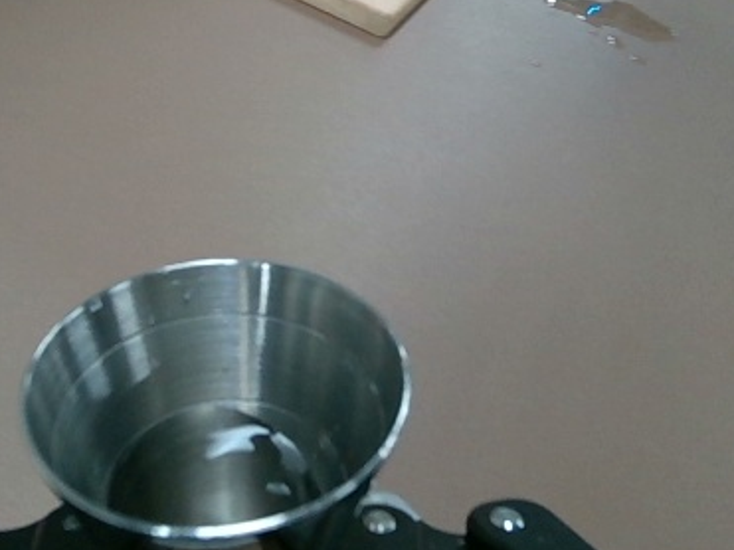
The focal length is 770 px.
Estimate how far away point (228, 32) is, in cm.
44.8
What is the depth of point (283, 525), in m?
0.084
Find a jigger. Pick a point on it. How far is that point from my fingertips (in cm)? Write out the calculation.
Where the fingertips would meet: pixel (243, 460), depth ≈ 16.4 cm
Jigger: pixel (216, 404), depth ≈ 11.9 cm
Ahead = object depth − fingertip depth = 11.9 − 16.4 = -4.5 cm
Right of the fingertips ≈ -0.1 cm
Down from the fingertips ≈ -2.6 cm
Distance = √(ahead² + right² + down²) = √((-4.5)² + (-0.1)² + (-2.6)²) = 5.2 cm
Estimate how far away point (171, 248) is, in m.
0.313
